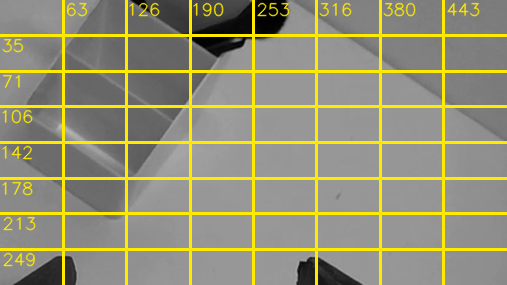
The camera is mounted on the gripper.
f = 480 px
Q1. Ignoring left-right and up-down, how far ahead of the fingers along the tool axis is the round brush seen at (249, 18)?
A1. Looks like 21.4 cm.

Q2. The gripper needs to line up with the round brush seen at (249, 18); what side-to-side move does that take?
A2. I'd say 4.1 cm right.

